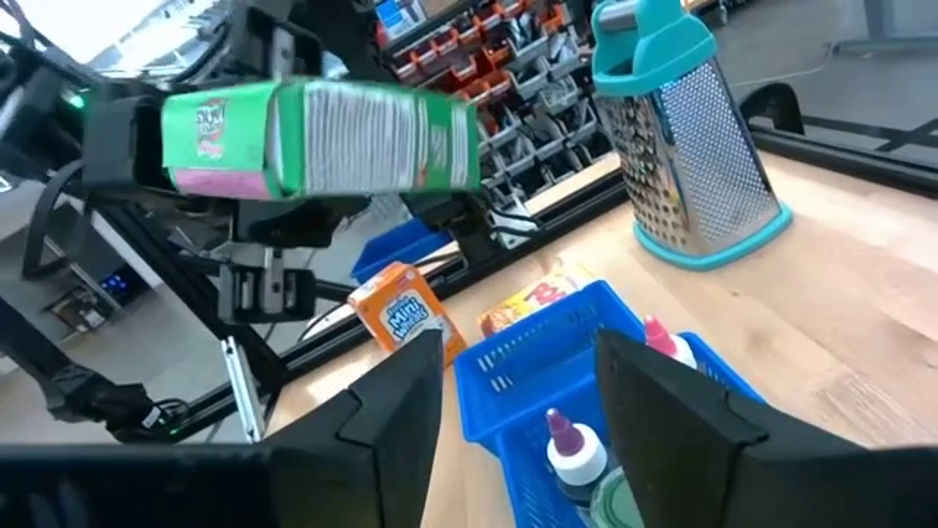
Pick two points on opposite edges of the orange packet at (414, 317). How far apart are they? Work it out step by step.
Physical size ≈ 7.9 cm
Endpoints: (378, 344), (438, 300)
Apparent size = √((438 − 378)² + (344 − 300)²) = 74 px
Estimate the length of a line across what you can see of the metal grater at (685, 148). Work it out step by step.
Physical size ≈ 11.6 cm
Endpoints: (626, 177), (743, 121)
Apparent size = √((743 − 626)² + (177 − 121)²) = 130 px
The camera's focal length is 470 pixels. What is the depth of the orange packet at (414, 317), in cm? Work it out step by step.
Distance = focal length × physical size ÷ apparent size = 470 × 7.9 ÷ 74 = 50.2 cm
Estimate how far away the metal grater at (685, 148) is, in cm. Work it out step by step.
Distance = focal length × physical size ÷ apparent size = 470 × 11.6 ÷ 130 = 41.9 cm
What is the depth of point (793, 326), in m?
0.35
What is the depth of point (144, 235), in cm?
58.8
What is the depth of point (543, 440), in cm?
32.7
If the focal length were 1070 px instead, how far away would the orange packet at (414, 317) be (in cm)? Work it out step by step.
Distance = focal length × physical size ÷ apparent size = 1070 × 7.9 ÷ 74 = 114.2 cm
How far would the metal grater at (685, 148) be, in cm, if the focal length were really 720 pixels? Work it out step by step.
Distance = focal length × physical size ÷ apparent size = 720 × 11.6 ÷ 130 = 64.2 cm
